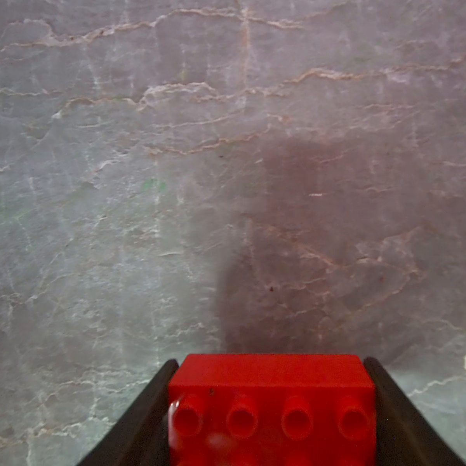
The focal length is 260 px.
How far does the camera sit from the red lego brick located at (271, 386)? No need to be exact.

7 cm

